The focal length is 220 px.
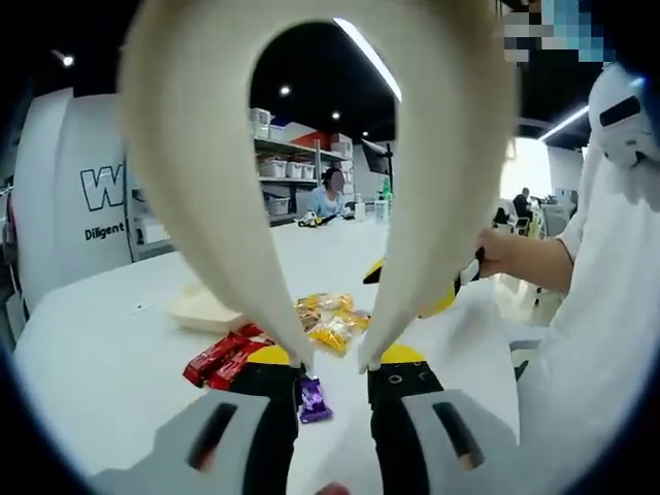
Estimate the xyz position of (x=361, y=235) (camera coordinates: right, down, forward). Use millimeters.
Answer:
(115, -50, 937)

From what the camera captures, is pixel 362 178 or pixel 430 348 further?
pixel 362 178

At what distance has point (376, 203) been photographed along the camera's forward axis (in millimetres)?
1285

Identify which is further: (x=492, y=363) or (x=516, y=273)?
(x=516, y=273)

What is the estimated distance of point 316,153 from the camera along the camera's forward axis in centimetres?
355.7

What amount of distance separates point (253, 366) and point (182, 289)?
1.175ft

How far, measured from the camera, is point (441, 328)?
0.25 metres

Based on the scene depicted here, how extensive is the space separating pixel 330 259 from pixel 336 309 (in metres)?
0.29

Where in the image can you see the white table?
(93, 361)

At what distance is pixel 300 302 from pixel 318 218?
3.142 ft

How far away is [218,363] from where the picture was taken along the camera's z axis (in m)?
0.19

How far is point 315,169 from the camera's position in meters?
3.62

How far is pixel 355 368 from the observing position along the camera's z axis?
7.86 inches

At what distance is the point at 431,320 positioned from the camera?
27.4 cm

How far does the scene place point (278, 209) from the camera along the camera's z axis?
119.48 inches

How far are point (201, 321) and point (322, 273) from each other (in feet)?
0.98

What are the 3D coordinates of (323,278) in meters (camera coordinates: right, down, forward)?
(-0.024, 0.068, 0.462)

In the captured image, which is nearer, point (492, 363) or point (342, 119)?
point (492, 363)
